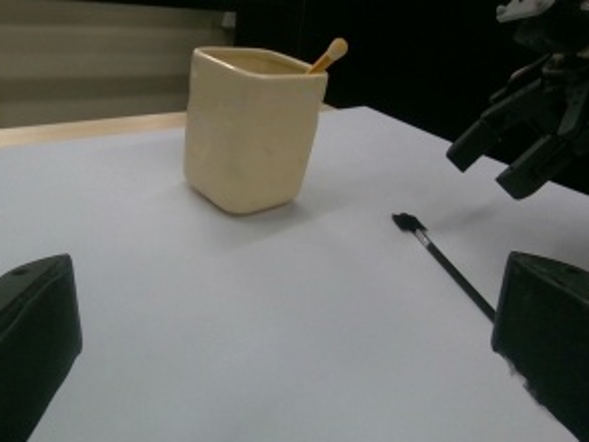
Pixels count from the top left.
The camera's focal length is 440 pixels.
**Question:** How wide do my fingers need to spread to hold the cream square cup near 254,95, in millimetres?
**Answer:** It measures about 98 mm.

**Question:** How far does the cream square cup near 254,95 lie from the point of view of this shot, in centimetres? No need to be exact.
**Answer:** Around 29 cm.

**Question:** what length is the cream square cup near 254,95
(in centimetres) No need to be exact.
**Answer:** Roughly 14 cm at its longest.

